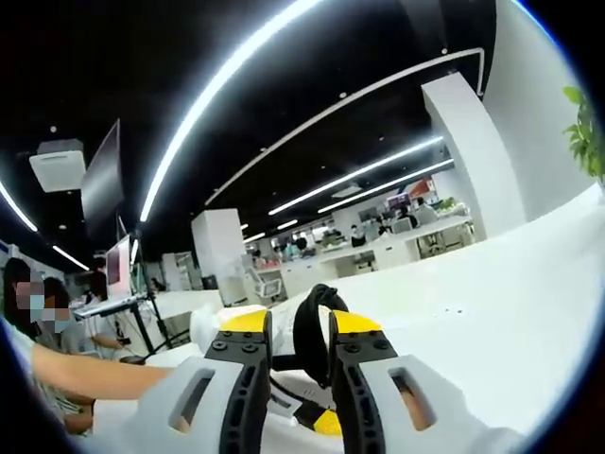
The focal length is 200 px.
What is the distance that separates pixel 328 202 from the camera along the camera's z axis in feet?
15.542

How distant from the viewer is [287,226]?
4852 mm

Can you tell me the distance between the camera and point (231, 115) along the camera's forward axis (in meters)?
2.266

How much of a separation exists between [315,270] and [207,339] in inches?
104.14

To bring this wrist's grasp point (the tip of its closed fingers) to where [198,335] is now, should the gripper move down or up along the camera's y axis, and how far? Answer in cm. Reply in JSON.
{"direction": "down", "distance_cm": 5.2}

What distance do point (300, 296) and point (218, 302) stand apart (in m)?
1.471

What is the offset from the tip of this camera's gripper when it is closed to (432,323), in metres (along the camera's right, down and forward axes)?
(0.242, 0.131, 0.162)

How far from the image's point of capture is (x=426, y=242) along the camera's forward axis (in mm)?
3503

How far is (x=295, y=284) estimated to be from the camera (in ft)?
9.502

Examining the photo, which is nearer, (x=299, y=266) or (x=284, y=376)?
(x=284, y=376)

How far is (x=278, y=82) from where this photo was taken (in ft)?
6.271

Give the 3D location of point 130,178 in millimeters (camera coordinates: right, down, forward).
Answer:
(-3012, -865, 2530)

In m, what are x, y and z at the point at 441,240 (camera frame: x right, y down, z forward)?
(2.808, 0.273, 3.253)

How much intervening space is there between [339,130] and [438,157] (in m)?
3.015

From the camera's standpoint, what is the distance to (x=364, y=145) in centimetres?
358.9

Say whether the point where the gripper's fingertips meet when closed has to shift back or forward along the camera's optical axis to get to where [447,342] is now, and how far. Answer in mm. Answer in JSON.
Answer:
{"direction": "forward", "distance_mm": 84}

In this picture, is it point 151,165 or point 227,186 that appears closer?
point 151,165

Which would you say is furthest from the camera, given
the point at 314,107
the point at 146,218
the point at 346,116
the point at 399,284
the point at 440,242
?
the point at 146,218

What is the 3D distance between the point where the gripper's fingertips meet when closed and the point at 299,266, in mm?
2839

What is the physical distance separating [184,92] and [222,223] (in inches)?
138.15

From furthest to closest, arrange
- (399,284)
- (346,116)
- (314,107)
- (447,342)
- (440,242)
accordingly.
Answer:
(440,242)
(346,116)
(314,107)
(399,284)
(447,342)

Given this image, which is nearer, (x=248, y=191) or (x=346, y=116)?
(x=346, y=116)

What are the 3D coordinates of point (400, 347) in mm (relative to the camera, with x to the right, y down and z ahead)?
(172, 207, 267)

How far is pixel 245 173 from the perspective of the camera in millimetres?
3790

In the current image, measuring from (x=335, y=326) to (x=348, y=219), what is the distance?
483.9 centimetres

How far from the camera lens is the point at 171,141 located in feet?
6.599

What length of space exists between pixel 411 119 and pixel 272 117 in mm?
2439
